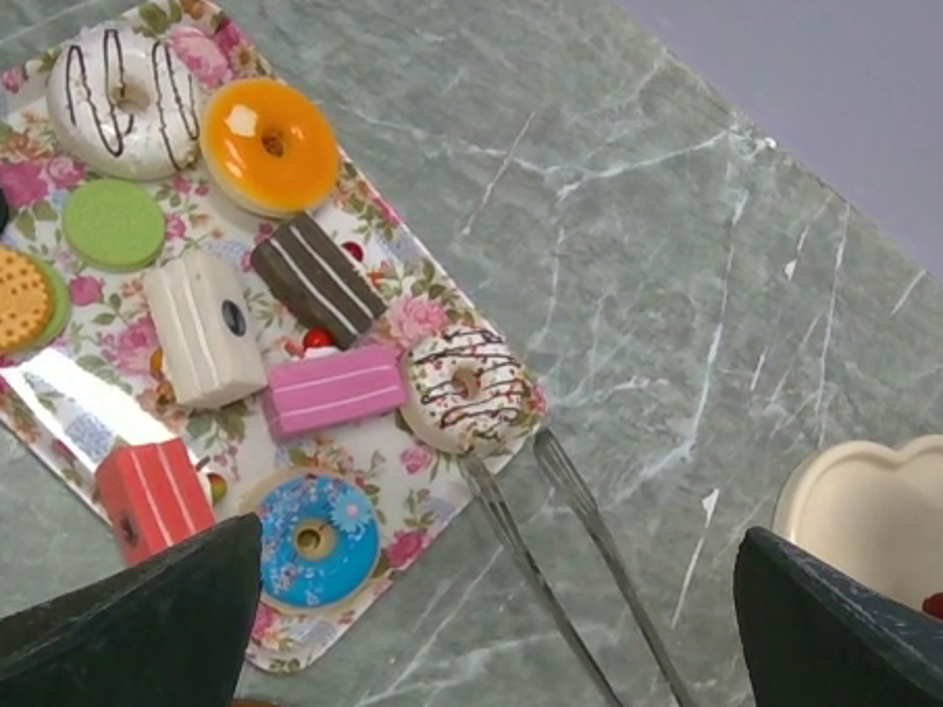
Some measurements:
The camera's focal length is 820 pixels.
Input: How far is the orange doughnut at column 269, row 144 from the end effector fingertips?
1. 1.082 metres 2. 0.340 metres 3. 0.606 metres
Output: 2
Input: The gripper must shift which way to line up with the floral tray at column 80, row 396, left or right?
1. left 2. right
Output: 1
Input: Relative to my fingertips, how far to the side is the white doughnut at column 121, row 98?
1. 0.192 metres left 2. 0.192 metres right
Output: 1
